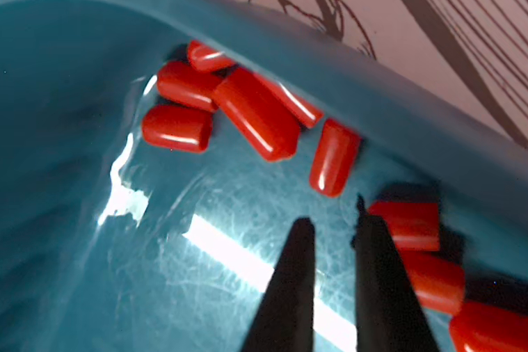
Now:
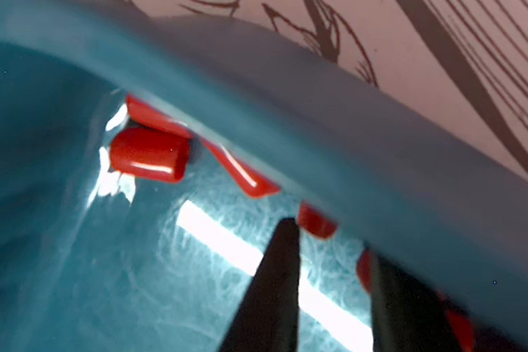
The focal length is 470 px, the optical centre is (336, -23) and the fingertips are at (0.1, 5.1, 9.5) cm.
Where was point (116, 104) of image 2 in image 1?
[147, 85]
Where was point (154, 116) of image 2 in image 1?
[183, 91]
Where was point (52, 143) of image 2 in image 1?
[91, 120]
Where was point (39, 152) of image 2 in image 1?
[80, 127]
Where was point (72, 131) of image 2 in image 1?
[109, 108]
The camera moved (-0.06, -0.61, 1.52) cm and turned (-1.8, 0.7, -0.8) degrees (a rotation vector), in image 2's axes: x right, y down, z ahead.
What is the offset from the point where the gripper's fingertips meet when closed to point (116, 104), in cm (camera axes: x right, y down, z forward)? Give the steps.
Match in image 1: (147, 85)
Lens distortion: small
With the camera's turn undone = (147, 85) rotated by (1.8, -0.7, 0.8) degrees = (140, 67)
Disparity in y = 67 − 104 = -37 px
Pixels from centre = 67 − (-23) = 90 px
Depth = (focal length × move down − pixels from centre × move ahead) ÷ disparity = (470 × (-0.61) − 90 × 1.52) ÷ (-37) = (-286.7 − 136.8) ÷ (-37) = -423.5 ÷ (-37) = 11.4 cm
Right of the camera ≈ -5.4 cm
Down from the camera ≈ 2.9 cm
Offset = (right, down, depth) − fingertips = (-5.4, 2.9, 11.4) − (0.1, 5.1, 9.5) = (-5.5, -2.2, 1.9) cm
Between the fingers? no
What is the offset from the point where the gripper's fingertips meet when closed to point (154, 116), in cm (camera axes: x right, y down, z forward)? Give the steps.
Match in image 1: (183, 91)
Lens distortion: small
With the camera's turn undone = (183, 91) rotated by (1.8, -0.7, 0.8) degrees = (176, 74)
Disparity in y = 74 − 116 = -42 px
Pixels from centre = 74 − (-23) = 97 px
Depth = (focal length × move down − pixels from centre × move ahead) ÷ disparity = (470 × (-0.61) − 97 × 1.52) ÷ (-42) = (-286.7 − 147.44) ÷ (-42) = -434.14 ÷ (-42) = 10.3 cm
Right of the camera ≈ -4.0 cm
Down from the camera ≈ 2.8 cm
Offset = (right, down, depth) − fingertips = (-4.0, 2.8, 10.3) − (0.1, 5.1, 9.5) = (-4.1, -2.3, 0.8) cm
Between the fingers? no
